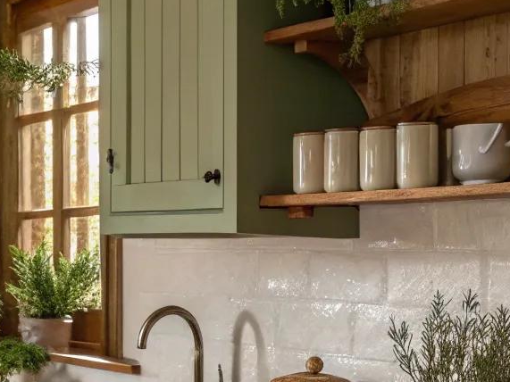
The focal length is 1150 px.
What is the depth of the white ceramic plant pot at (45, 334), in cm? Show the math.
Edge pixels: (18, 330), (71, 332)
Actual size ≈ 16.5 cm
Size in pixels = √((71 - 18)² + (332 - 330)²) = 53 px
Depth = focal length · actual size / size in pixels = 1150 · 16.5 / 53 = 358.0 cm
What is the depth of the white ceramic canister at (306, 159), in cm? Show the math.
Edge pixels: (308, 131), (308, 194)
Actual size ≈ 12.4 cm
Size in pixels = 194 - 131 = 63 px
Depth = focal length · actual size / size in pixels = 1150 · 12.4 / 63 = 226.3 cm
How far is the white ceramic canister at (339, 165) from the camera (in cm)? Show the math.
Edge pixels: (340, 129), (340, 193)
Actual size ≈ 12.2 cm
Size in pixels = 193 - 129 = 64 px
Depth = focal length · actual size / size in pixels = 1150 · 12.2 / 64 = 219.2 cm
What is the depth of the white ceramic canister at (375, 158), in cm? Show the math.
Edge pixels: (377, 125), (377, 190)
Actual size ≈ 12.1 cm
Size in pixels = 190 - 125 = 65 px
Depth = focal length · actual size / size in pixels = 1150 · 12.1 / 65 = 214.1 cm
